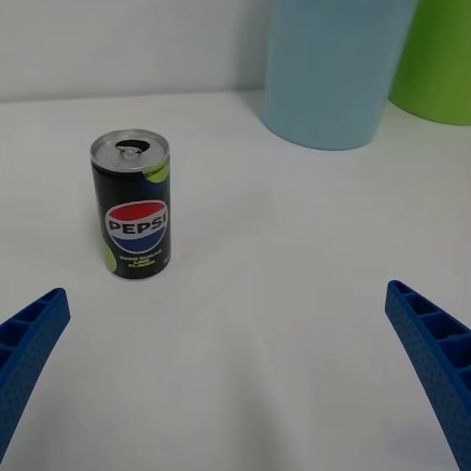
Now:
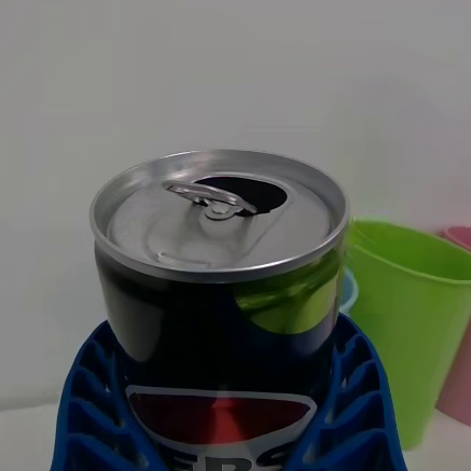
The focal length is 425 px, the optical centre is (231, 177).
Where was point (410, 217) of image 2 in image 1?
out of view
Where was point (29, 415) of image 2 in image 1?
[177, 95]
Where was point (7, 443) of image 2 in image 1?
[167, 105]
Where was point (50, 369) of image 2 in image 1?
[188, 59]
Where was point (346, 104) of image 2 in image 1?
out of view
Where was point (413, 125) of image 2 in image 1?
out of view
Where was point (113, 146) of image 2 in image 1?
out of view
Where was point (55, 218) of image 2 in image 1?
out of view
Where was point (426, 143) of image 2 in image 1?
out of view
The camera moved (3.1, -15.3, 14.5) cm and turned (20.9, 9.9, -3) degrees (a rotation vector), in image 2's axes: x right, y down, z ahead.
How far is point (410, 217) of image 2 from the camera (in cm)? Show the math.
Same point in image 1: out of view, so can't triangulate
Estimated depth ≈ 57.3 cm
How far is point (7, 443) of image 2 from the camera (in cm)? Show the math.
Same point in image 1: (167, 105)
Lens distortion: small
With the camera's turn undone = (167, 105) rotated by (-20.9, -9.9, 3) degrees = (88, 257)
Shift in y = 257 - 443 = -186 px
Pixels from centre = 257 - 177 = 80 px
Depth = (focal length * move down - pixels from centre * move ahead) / shift = (425 * (-15.3) - 80 * 14.5) / (-186) = (-6502.5 - 1160) / (-186) = -7662.5 / (-186) = 41.2 cm
